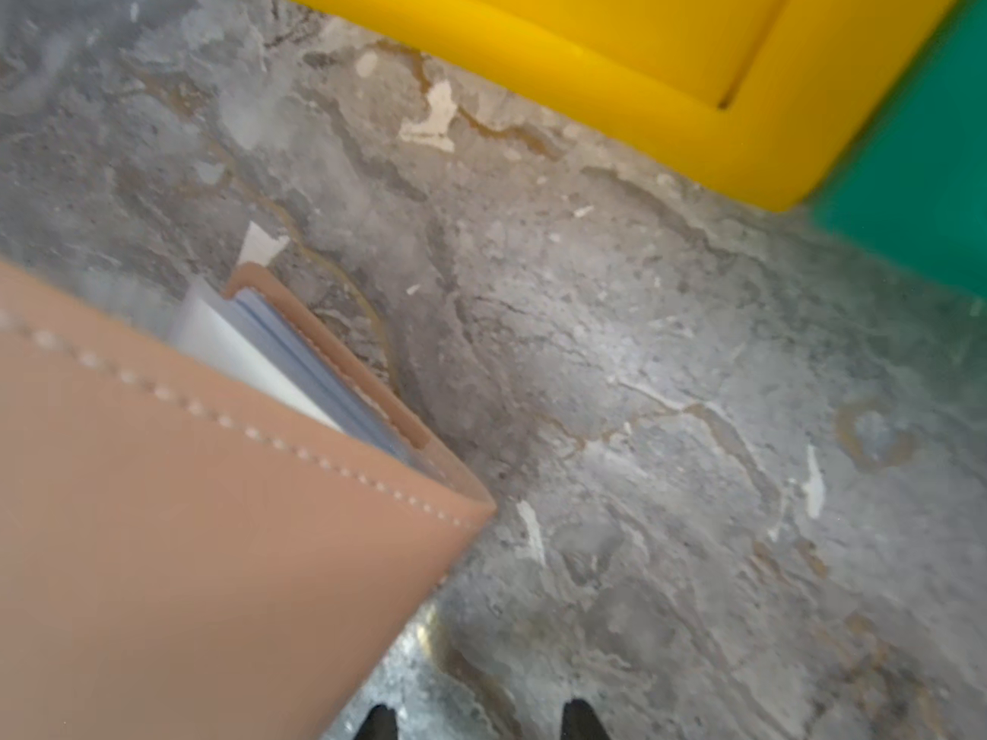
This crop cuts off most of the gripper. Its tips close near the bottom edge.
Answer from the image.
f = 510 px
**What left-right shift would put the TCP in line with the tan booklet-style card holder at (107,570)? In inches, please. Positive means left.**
1.4

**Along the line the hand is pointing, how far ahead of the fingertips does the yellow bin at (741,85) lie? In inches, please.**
0.6

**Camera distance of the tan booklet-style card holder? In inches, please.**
1.9

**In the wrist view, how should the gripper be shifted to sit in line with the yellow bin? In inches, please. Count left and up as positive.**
[-1.3, 3.8]

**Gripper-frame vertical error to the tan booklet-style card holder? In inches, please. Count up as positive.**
2.2

